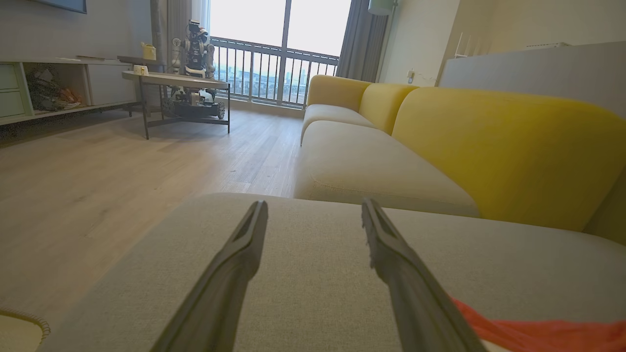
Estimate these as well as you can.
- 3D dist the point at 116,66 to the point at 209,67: 0.87 m
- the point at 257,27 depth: 3.49 m
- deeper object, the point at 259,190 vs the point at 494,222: the point at 259,190
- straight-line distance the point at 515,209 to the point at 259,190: 1.11 m
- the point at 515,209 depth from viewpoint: 0.69 m
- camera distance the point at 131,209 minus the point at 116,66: -1.03 m
